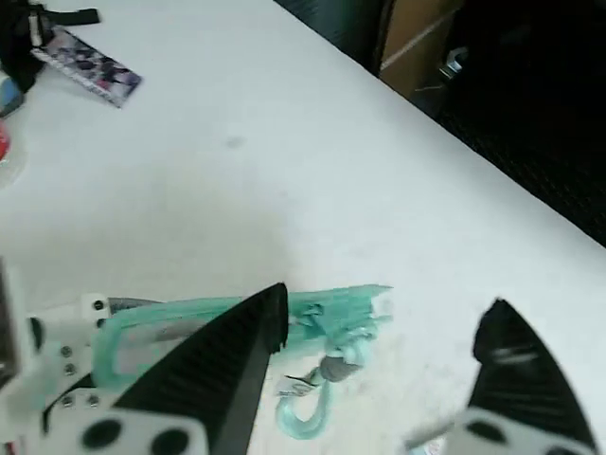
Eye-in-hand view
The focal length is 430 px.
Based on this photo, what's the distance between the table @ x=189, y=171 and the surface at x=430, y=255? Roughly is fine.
About 0.27 metres
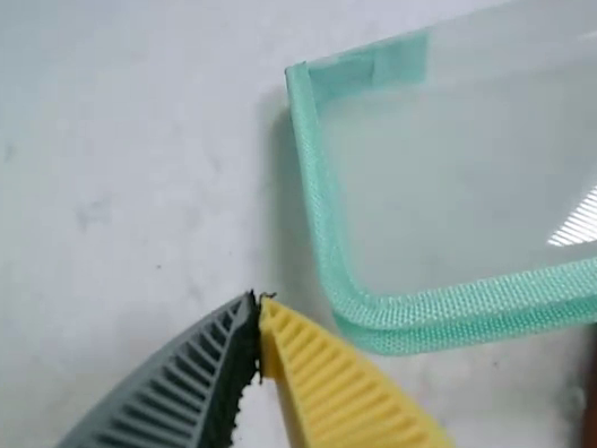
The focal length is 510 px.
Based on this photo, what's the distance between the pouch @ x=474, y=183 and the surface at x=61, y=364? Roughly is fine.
About 0.18 metres
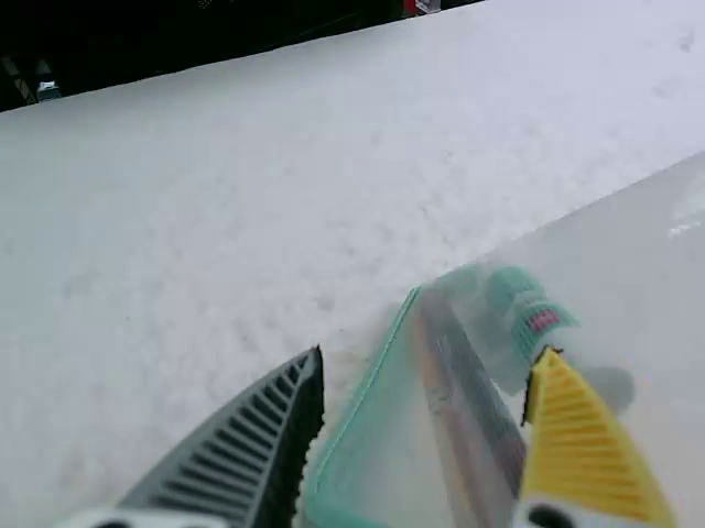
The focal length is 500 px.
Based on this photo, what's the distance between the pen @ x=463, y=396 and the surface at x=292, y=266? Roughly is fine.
About 0.13 metres
